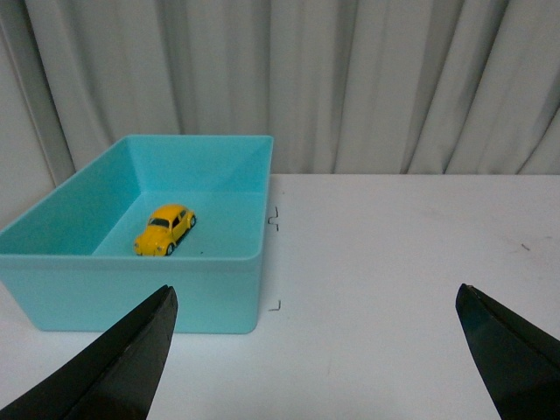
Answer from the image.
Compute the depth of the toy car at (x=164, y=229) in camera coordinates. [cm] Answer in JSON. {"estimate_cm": 43.5}
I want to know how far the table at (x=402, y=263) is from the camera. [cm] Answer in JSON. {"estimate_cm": 46.6}
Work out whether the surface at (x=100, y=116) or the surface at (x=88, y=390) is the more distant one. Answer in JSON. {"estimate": "surface at (x=100, y=116)"}
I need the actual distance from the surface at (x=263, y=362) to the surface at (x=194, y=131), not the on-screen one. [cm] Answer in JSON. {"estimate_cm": 40.4}
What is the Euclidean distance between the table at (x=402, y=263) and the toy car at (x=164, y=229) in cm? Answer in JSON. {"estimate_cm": 31.3}
